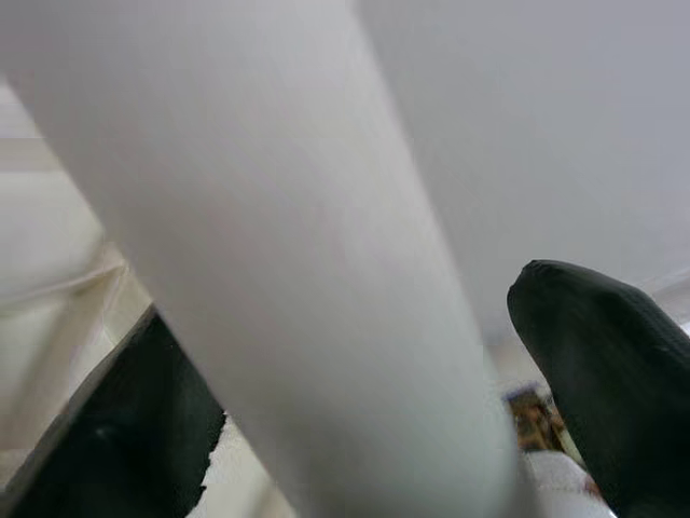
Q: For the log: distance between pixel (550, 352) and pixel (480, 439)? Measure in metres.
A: Close to 0.02 m.
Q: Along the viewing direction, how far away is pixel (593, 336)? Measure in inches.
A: Its depth is about 3 in.
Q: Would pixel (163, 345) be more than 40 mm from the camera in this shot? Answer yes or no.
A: Yes.
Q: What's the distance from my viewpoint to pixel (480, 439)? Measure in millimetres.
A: Maybe 66 mm.
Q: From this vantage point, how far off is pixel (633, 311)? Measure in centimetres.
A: It's 7 cm away.
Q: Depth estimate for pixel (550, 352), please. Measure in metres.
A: Pixel (550, 352) sits about 0.08 m away.
